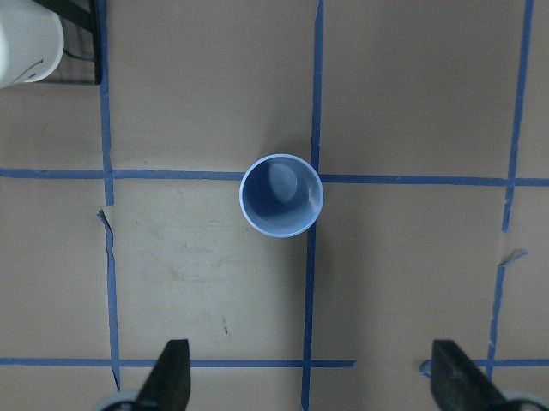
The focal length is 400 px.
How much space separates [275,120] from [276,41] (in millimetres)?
87

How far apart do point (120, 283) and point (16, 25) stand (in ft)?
0.973

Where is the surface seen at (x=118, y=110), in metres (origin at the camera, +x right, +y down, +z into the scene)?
(-0.179, -0.111, 0.452)

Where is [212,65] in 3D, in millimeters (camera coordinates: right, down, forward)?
(-73, -160, 448)

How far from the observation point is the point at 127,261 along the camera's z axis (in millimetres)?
483

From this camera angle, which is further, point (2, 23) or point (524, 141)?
point (524, 141)

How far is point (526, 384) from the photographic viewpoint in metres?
0.533

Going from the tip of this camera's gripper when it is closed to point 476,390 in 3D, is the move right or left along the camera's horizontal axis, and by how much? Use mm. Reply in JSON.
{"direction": "right", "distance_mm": 44}

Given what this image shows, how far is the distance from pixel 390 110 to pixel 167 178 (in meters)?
0.273

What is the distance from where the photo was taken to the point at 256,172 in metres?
0.469

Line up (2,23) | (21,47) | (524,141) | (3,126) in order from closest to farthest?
(2,23) < (21,47) < (3,126) < (524,141)

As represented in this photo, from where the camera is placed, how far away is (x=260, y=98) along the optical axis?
0.457 meters

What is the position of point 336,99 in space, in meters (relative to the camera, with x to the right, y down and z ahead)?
(0.069, -0.125, 0.461)

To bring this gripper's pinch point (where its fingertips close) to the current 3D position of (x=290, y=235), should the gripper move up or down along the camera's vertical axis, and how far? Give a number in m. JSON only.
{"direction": "up", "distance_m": 0.029}

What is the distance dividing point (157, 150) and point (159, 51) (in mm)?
109

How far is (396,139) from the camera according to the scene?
0.471m

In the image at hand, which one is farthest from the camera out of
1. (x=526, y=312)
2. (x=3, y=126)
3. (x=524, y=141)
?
(x=526, y=312)

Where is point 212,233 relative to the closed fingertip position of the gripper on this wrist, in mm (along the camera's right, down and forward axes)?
(-90, -26, 321)

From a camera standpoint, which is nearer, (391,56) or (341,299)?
(391,56)

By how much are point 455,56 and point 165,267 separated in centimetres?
42.3

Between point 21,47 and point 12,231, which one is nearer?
point 21,47

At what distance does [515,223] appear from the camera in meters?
0.495

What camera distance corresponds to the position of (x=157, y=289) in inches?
19.30

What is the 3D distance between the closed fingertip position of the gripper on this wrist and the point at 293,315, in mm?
353

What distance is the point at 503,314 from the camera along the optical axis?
1.690 feet

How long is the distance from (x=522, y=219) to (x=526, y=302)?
11.1cm

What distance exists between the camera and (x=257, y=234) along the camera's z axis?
48.6 centimetres
